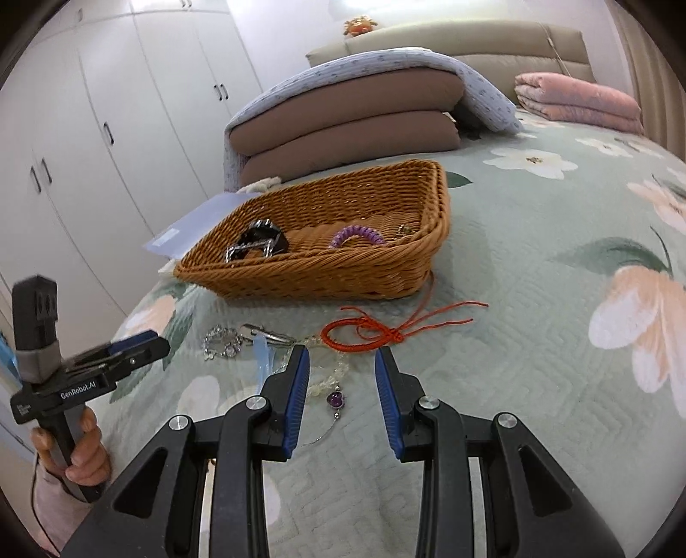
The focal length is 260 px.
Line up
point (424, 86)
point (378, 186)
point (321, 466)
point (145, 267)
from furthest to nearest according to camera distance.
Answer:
1. point (145, 267)
2. point (424, 86)
3. point (378, 186)
4. point (321, 466)

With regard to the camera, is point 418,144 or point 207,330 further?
point 418,144

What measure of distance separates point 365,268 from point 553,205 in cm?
26.9

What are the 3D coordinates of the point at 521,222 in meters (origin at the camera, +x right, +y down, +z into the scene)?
(0.194, -0.068, 0.231)

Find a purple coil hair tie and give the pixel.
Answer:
[356,231]

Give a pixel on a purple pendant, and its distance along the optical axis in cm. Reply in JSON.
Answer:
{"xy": [335, 400], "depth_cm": 15.5}

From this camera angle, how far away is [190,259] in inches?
10.97

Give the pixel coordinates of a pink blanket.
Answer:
[579, 101]

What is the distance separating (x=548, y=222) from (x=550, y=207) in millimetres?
42

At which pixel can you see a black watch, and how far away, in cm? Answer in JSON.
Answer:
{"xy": [262, 241], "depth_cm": 27.5}

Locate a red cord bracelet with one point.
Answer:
[365, 337]

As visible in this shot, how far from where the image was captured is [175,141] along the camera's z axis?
1.039 meters

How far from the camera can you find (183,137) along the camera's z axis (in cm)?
108.2

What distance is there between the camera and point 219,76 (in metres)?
1.206

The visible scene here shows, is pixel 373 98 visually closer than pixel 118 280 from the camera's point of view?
Yes

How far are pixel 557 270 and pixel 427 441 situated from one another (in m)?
0.196

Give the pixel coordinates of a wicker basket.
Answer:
[300, 279]

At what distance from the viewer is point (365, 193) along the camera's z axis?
30.8cm

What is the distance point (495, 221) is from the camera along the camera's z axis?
248 millimetres

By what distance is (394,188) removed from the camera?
29.1 cm

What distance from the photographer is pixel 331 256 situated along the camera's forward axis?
0.544ft

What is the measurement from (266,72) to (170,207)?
1.369 m

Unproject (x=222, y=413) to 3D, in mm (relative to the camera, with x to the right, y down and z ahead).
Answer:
(-92, 98, 171)
